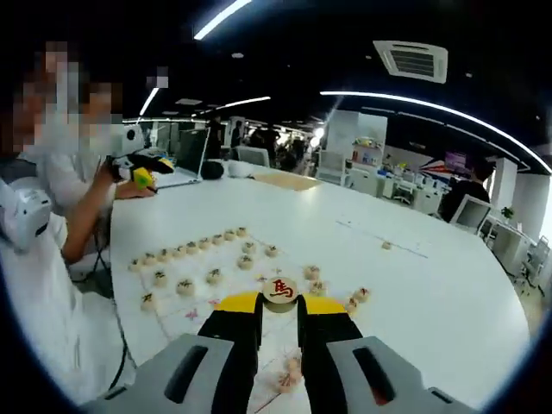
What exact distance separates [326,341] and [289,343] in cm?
14.8

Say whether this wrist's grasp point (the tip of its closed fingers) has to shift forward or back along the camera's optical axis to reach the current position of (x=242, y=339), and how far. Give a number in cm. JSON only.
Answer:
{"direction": "back", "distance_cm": 6.5}

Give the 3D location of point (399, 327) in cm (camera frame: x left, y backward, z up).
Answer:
(-17.8, -18.2, -17.4)

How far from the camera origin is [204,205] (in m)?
0.55

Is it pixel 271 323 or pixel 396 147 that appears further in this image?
pixel 396 147

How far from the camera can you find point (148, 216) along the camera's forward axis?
1.374 feet

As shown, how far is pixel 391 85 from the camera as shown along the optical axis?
244.2 centimetres

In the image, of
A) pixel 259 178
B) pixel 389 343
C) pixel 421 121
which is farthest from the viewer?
pixel 421 121

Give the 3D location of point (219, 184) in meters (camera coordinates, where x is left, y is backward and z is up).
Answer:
(0.280, -0.825, 0.119)

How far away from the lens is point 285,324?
199 millimetres

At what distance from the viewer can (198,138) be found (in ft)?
2.64

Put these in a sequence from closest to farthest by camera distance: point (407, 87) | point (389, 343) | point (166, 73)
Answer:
point (389, 343), point (407, 87), point (166, 73)

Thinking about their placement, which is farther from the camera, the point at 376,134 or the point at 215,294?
the point at 376,134

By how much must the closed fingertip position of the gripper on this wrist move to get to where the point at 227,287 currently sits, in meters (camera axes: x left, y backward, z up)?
(0.089, -0.121, -0.062)

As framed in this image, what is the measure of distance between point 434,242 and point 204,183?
0.99 m

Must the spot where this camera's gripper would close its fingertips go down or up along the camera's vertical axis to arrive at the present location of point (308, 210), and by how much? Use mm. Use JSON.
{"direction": "up", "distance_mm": 50}

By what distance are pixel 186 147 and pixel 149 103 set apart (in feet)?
17.45

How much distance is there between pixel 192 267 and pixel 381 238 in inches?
19.07

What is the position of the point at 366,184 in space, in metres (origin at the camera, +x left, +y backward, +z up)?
(-1.562, -2.994, 0.451)

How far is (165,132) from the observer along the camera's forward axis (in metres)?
4.59

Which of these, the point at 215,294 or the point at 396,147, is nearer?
the point at 215,294

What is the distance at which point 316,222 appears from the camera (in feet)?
1.76

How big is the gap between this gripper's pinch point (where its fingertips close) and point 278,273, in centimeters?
17.9

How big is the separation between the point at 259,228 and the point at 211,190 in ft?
1.23

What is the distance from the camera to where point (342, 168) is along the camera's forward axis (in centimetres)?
268.1

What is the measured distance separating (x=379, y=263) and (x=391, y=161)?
5118 mm

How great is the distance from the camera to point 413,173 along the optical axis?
157.18 inches
